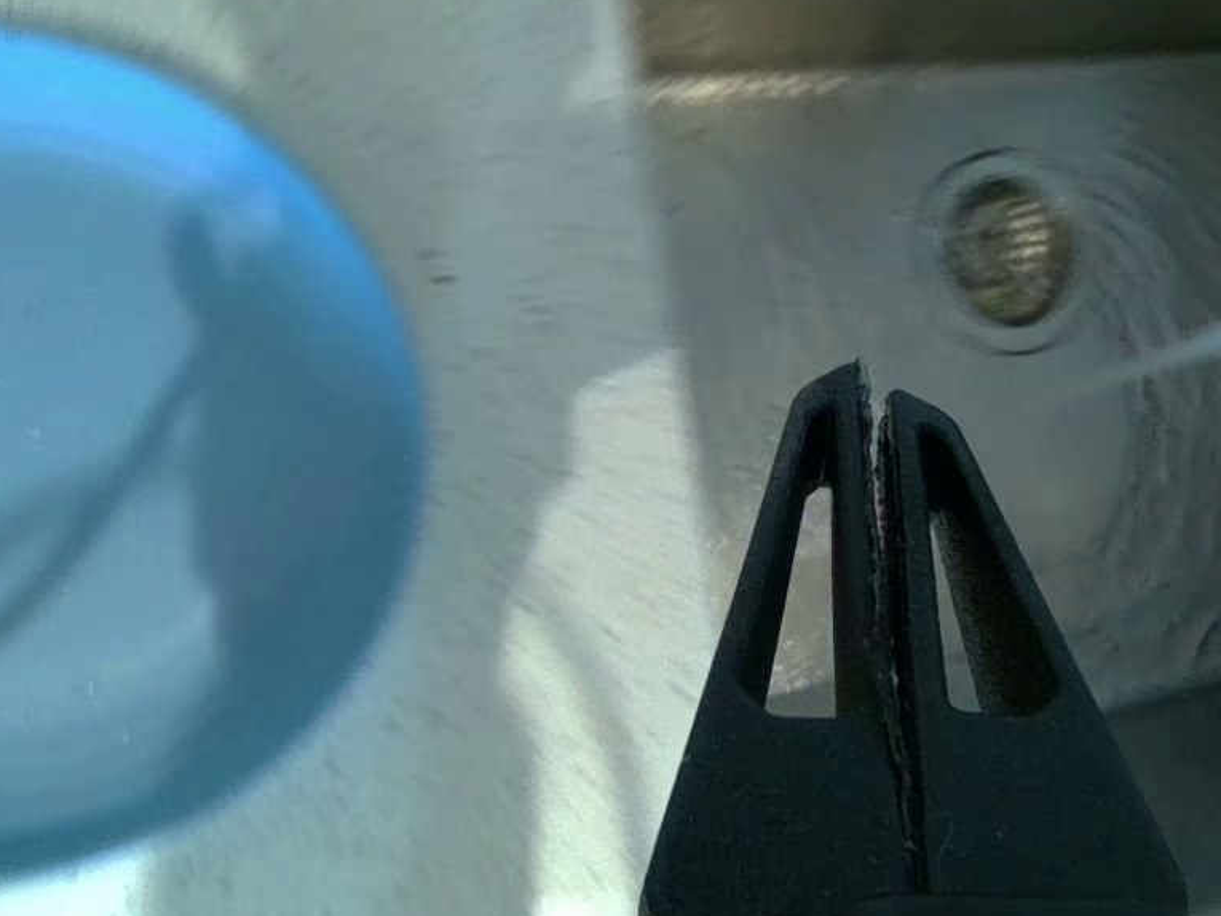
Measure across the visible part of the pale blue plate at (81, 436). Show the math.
Actual span ~ 19.9 cm
Edges: (81, 50), (81, 859)
Span in the image = 859 - 50 = 809 px
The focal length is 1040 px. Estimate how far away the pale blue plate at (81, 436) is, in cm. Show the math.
Depth = focal length * actual span / span in the image = 1040 * 19.9 / 809 = 25.6 cm
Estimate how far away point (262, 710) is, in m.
0.260
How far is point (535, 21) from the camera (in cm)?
30.1
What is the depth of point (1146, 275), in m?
0.631
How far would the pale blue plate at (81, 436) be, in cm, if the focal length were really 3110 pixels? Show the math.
Depth = focal length * actual span / span in the image = 3110 * 19.9 / 809 = 76.5 cm
